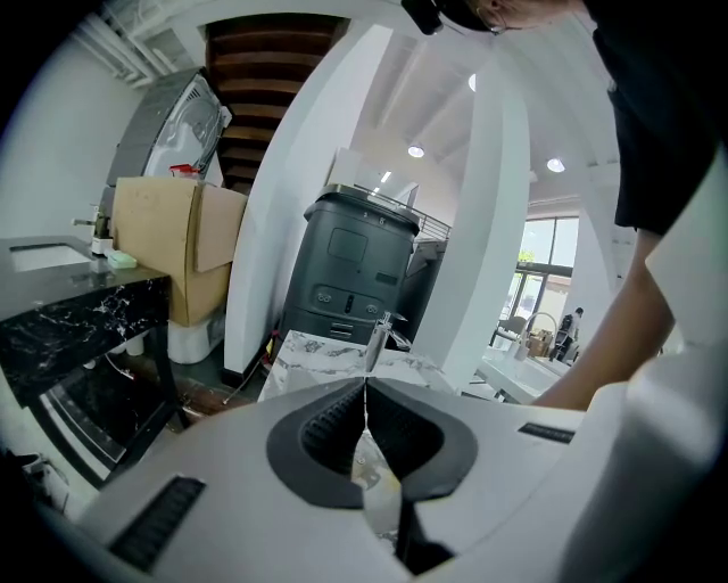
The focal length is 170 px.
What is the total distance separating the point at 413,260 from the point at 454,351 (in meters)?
0.729

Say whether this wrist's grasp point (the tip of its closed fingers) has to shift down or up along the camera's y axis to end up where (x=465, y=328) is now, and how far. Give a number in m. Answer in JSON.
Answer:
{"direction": "down", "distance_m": 0.072}

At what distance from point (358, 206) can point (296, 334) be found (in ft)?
1.860

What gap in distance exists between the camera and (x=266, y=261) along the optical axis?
717mm

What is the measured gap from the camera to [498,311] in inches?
22.79

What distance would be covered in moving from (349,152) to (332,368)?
2052 mm

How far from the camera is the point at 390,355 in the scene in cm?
50.2

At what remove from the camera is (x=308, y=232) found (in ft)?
2.420

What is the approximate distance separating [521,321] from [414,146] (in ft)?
17.156

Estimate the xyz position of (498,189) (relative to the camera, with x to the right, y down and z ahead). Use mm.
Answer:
(494, -382, 476)

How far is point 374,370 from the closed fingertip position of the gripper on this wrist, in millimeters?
369

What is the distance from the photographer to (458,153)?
13.251ft

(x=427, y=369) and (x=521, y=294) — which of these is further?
(x=521, y=294)

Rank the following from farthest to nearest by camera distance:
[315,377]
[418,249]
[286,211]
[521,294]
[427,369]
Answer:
1. [521,294]
2. [418,249]
3. [286,211]
4. [427,369]
5. [315,377]

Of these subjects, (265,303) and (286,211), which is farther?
(265,303)

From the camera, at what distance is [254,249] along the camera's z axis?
58.0cm

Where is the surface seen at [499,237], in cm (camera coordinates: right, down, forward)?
(49.5, -20.5, 51.3)

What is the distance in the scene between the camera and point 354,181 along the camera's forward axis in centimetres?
162.3

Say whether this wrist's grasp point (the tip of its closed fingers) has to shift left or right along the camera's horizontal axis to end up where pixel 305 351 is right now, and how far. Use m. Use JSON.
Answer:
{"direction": "left", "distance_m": 0.164}

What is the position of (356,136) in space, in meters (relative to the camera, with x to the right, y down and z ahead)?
(-0.197, -4.486, 3.874)

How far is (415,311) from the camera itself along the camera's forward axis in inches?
42.96

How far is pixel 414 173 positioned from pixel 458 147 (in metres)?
1.770

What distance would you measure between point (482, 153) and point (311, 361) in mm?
1061

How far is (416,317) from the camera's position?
1.080 meters

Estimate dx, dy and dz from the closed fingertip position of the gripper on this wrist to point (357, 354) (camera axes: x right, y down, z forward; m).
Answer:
(-0.024, 0.117, 0.355)

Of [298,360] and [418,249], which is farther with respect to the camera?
[418,249]

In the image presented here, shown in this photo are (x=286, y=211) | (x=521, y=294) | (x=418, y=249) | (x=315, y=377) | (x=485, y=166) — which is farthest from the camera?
(x=521, y=294)
